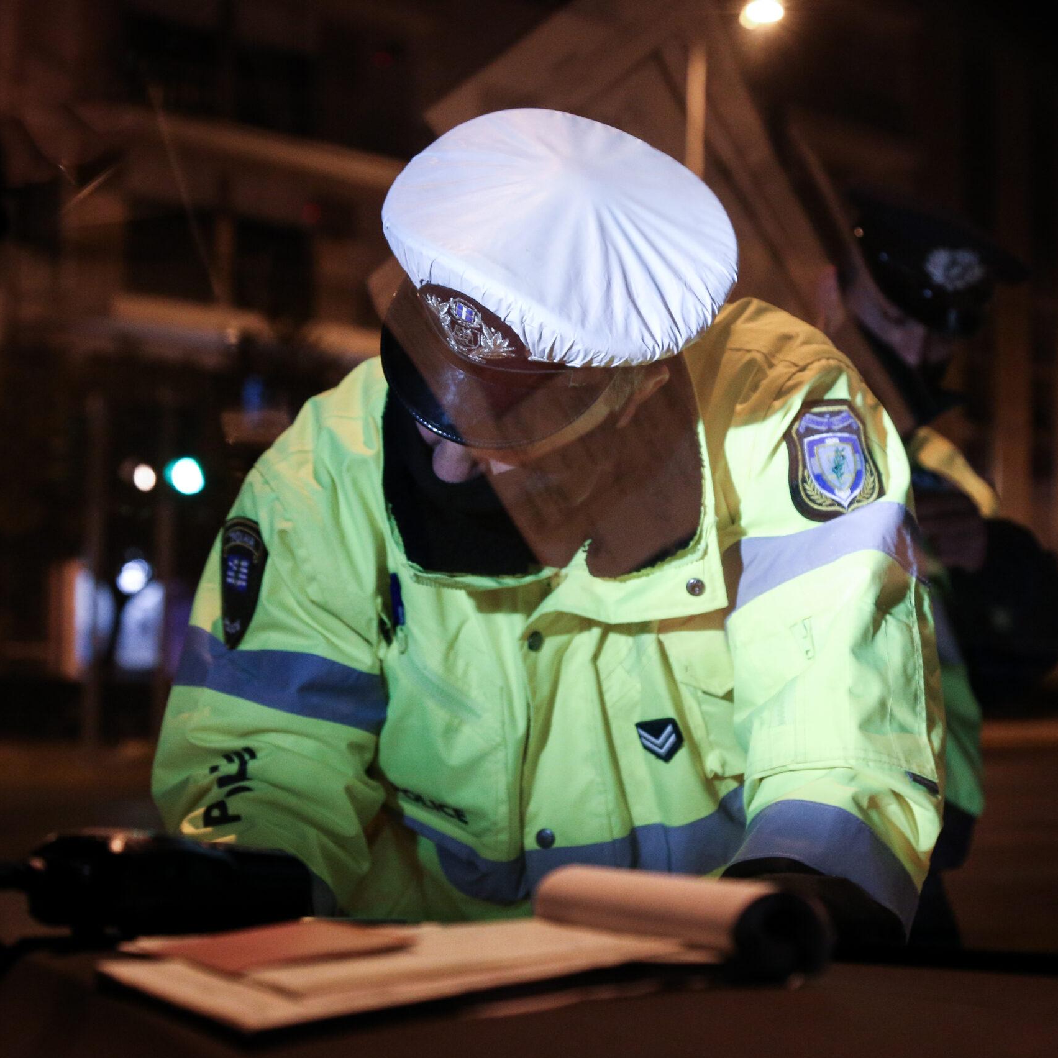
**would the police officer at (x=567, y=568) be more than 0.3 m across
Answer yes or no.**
yes

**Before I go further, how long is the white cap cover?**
roughly 0.27 m

